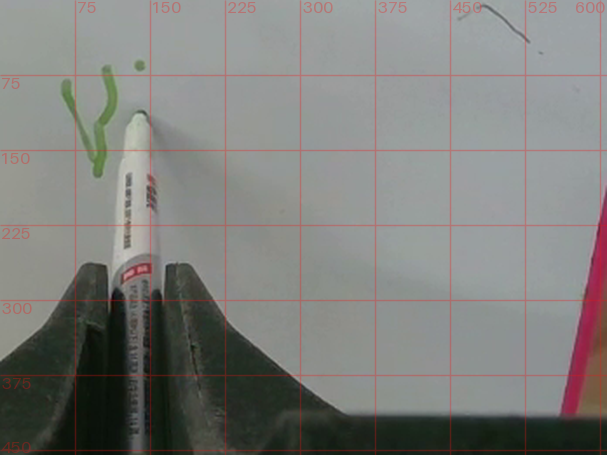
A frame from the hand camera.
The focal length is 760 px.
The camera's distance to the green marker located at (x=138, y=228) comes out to 15.9 cm.
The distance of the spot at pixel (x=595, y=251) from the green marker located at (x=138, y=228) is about 16.9 cm.
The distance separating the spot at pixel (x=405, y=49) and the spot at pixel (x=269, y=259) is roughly 7.6 cm.
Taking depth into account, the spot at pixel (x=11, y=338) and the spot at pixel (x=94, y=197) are 6.0 cm apart.
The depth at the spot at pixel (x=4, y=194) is 21.8 cm.
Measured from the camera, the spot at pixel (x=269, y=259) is 24.6 cm away.
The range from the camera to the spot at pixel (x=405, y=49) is 22.3 cm.
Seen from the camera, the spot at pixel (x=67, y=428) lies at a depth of 7.1 cm.
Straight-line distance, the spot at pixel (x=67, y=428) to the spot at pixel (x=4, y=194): 16.5 cm.
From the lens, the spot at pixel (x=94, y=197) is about 22.5 cm away.
